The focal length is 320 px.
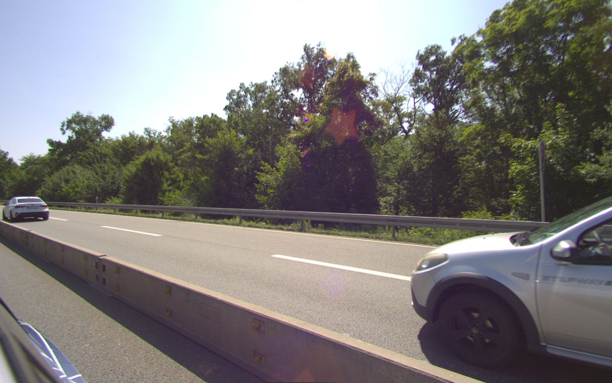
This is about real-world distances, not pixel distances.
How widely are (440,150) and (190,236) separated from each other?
729 inches

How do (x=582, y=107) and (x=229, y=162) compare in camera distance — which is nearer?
(x=582, y=107)

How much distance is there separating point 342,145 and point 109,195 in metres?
31.1

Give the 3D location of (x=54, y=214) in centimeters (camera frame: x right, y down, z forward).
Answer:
(-1386, 129, 1785)

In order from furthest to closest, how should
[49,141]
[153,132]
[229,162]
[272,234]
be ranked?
1. [49,141]
2. [153,132]
3. [229,162]
4. [272,234]

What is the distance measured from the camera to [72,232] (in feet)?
44.1

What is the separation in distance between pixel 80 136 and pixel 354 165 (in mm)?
65375

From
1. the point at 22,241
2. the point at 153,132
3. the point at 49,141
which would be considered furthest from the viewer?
the point at 49,141

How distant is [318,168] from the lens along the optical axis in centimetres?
1847

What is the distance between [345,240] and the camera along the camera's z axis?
10.3 metres

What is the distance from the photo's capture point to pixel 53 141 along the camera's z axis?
203ft

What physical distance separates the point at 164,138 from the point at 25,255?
4723 centimetres

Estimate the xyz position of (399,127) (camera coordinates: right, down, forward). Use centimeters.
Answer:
(926, -570, 2984)

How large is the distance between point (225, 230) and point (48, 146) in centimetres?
6638

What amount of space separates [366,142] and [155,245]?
1499 cm

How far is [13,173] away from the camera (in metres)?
75.4

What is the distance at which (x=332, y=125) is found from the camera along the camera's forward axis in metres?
19.2

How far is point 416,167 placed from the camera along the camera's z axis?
21.5 meters

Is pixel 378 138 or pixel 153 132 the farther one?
pixel 153 132

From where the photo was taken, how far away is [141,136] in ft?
176

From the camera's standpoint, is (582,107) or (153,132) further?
(153,132)

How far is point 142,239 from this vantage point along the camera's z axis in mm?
10897

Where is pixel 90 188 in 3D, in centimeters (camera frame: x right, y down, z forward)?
(-2960, -24, 4453)
